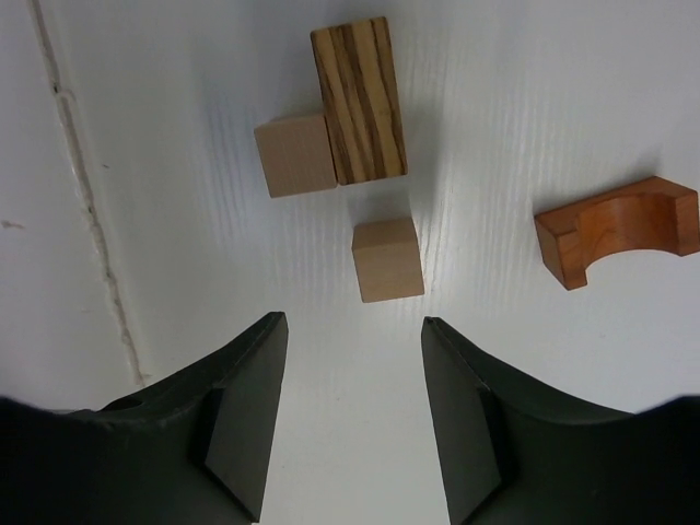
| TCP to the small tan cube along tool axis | 48 mm |
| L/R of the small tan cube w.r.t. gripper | Right |
